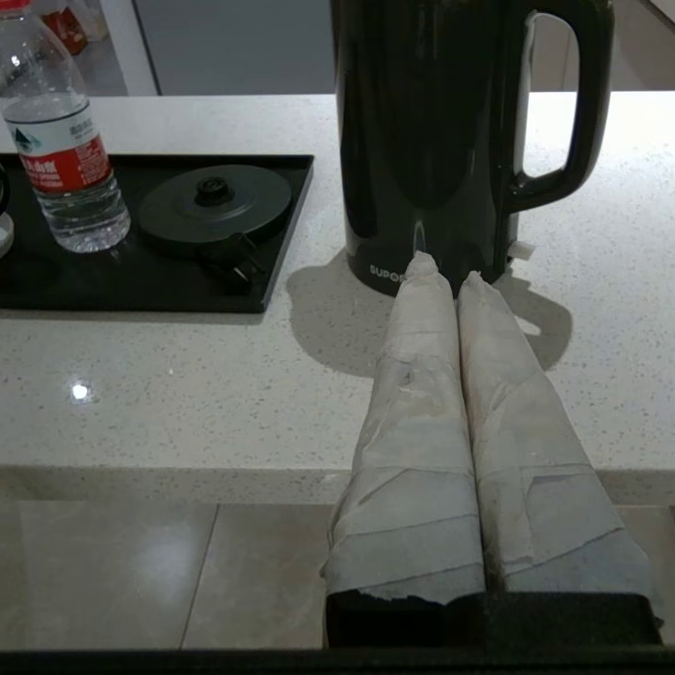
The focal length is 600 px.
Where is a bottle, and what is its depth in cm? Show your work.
Pixel: (38, 92)
Endpoints: (13, 137), (88, 105)
Span in pixels = sqrt((88 - 13)**2 + (137 - 105)**2) = 82 px
True span ~ 5.9 cm
Depth = focal length * true span / span in pixels = 600 * 5.9 / 82 = 43.2 cm
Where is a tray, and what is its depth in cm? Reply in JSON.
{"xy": [122, 279], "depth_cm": 48.9}
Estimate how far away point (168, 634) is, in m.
1.10
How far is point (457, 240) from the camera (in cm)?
43.0
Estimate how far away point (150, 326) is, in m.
0.45
